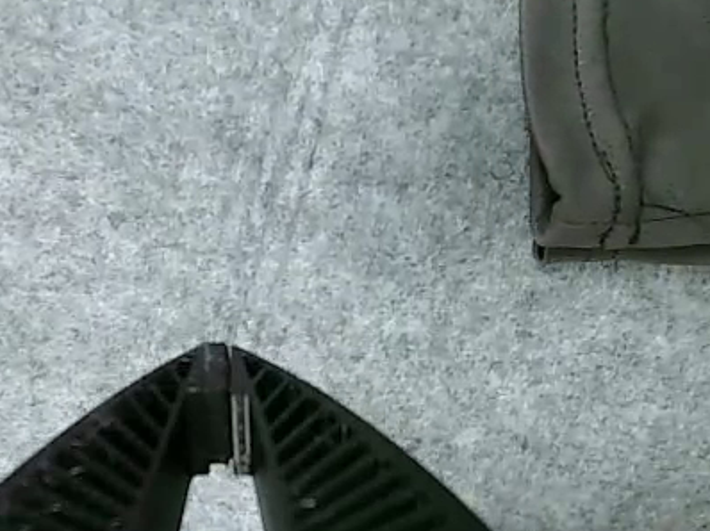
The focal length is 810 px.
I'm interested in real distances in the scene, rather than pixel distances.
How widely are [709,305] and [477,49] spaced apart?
0.086m

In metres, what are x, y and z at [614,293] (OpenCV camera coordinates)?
(0.063, 0.007, 0.209)

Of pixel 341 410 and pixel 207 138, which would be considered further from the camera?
pixel 207 138

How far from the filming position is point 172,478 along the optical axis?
10.9 centimetres

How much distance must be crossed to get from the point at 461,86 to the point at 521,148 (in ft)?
0.069

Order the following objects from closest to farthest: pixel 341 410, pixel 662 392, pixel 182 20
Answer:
pixel 341 410, pixel 182 20, pixel 662 392

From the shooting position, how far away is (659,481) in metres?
0.224

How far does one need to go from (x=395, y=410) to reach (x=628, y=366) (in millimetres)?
59

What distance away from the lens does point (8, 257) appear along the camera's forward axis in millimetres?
201

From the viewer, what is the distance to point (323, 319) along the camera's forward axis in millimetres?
207

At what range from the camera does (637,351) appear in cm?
21.4

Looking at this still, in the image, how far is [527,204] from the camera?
0.202 metres

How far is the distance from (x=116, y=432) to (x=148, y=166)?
0.102m

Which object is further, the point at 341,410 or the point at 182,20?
the point at 182,20

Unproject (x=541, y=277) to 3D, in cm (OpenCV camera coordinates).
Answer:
(4.6, 0.3, 20.7)

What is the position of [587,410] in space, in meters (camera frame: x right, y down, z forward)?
(0.059, 0.037, 0.218)

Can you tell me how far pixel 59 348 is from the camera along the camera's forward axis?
0.684ft

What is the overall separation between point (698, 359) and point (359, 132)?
0.336 feet

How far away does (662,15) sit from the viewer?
0.191 meters

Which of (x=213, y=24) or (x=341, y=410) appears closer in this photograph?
(x=341, y=410)

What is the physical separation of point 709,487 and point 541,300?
0.068 m

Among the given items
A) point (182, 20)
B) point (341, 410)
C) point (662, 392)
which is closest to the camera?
point (341, 410)

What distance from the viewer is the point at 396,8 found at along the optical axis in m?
0.187
